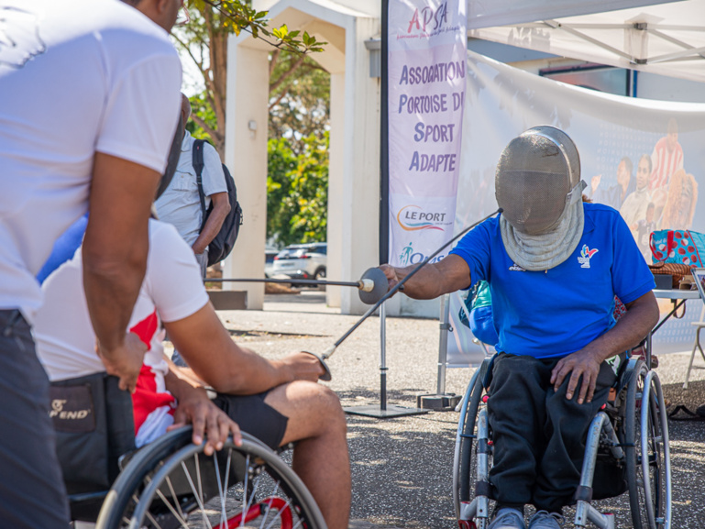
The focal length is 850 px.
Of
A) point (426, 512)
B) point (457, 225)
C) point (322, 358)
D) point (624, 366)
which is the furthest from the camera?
point (457, 225)

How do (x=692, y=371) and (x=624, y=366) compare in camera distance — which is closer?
(x=624, y=366)

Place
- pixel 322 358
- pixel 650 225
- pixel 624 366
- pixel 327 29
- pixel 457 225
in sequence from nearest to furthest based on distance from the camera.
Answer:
1. pixel 322 358
2. pixel 624 366
3. pixel 457 225
4. pixel 650 225
5. pixel 327 29

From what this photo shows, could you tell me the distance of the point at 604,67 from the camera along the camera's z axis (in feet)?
42.0

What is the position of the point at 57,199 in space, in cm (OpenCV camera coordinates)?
(-52, -11, 149)

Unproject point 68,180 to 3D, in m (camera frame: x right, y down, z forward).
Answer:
(-0.50, -0.15, 1.50)

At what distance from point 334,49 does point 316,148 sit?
1384 centimetres

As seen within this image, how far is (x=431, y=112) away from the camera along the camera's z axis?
6.03m

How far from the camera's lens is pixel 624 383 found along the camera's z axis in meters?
2.99

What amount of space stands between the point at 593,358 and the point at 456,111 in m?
3.34

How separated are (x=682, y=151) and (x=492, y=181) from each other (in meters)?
2.91

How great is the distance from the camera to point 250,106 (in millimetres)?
15702

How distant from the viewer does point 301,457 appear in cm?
223

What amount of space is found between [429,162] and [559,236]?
9.89ft

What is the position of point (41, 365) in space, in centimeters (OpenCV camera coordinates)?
(-56, 18, 152)

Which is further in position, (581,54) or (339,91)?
(339,91)

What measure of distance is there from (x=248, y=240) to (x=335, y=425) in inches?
538

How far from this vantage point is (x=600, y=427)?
2.77m

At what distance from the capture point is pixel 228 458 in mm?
1951

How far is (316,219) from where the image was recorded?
1201 inches

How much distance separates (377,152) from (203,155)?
9913 millimetres

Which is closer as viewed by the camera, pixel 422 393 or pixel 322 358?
pixel 322 358

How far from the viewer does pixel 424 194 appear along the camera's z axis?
19.9ft
